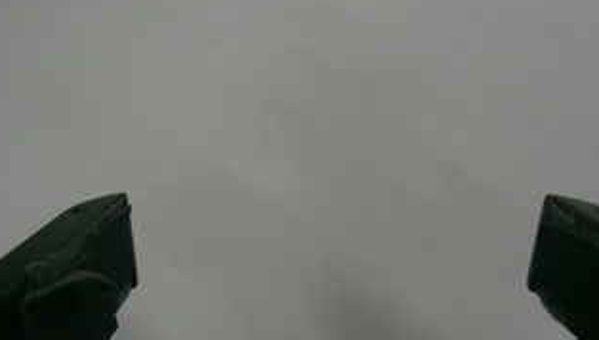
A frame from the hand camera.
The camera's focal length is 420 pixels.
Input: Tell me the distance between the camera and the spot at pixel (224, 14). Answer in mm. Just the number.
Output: 220
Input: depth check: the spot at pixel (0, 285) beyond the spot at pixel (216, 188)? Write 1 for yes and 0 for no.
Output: 0
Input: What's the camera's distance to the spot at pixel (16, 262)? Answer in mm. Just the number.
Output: 63
